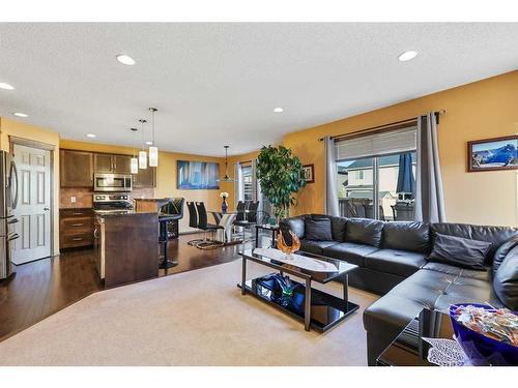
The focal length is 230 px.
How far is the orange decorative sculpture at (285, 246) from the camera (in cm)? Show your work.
Opposite edges: (291, 233), (291, 255)
Real size ≈ 25.4 cm
Size in the image = 255 - 233 = 22 px
Depth = focal length · real size / size in the image = 230 · 25.4 / 22 = 265.5 cm
